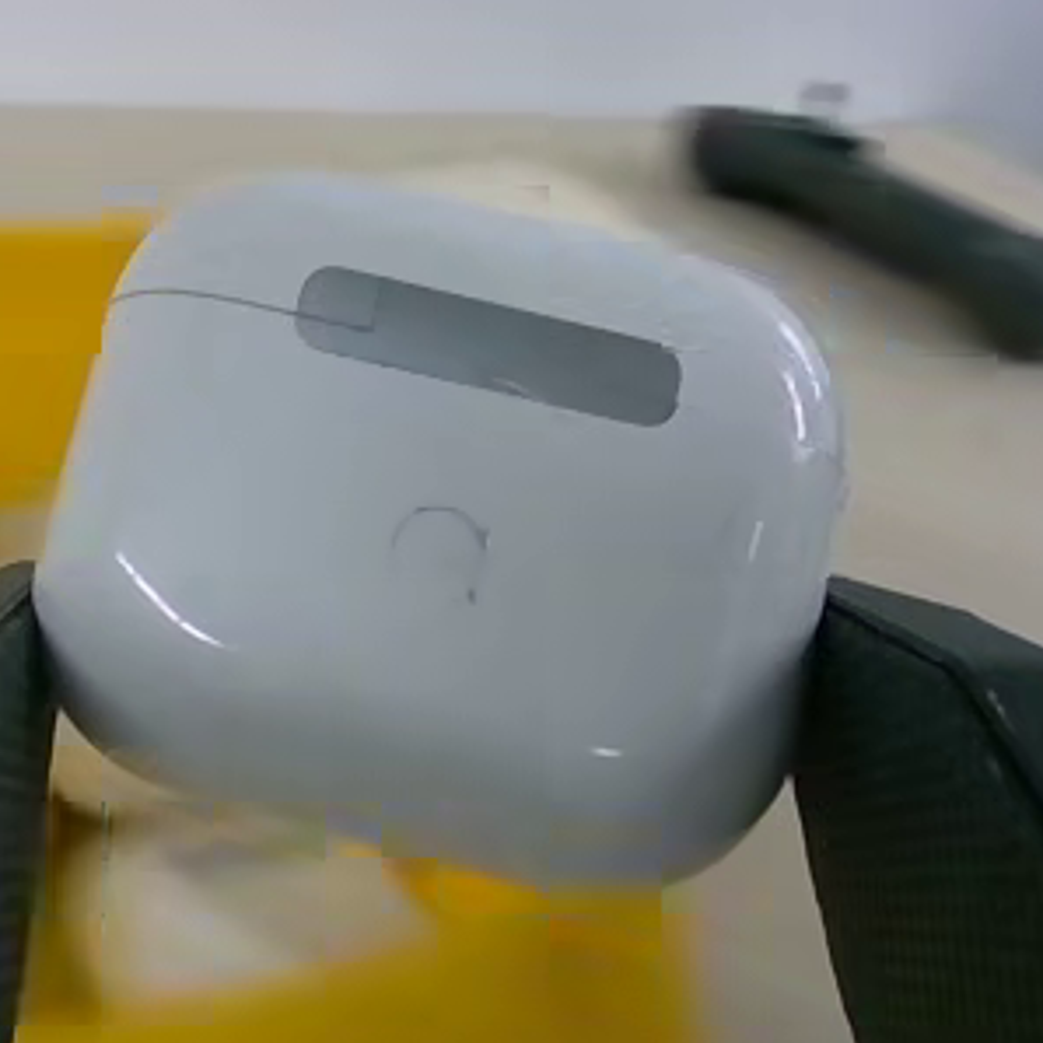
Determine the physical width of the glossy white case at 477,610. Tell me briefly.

In reality, the glossy white case at 477,610 is 5.1cm wide.

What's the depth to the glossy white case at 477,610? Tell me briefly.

The depth of the glossy white case at 477,610 is 9.1cm.

